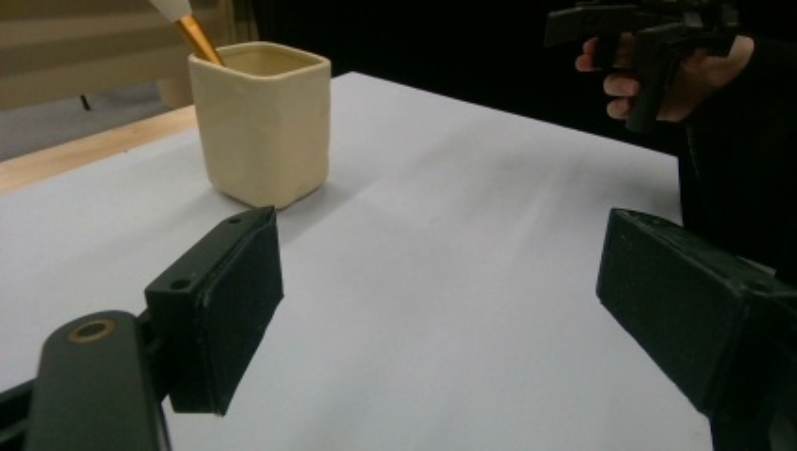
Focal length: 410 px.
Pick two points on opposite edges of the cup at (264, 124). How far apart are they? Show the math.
True size ≈ 9.9 cm
Edge pixels: (198, 124), (329, 124)
Size in the image = 329 - 198 = 131 px
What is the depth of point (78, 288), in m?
0.251
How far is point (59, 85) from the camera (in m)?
1.421
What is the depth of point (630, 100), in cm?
37.5
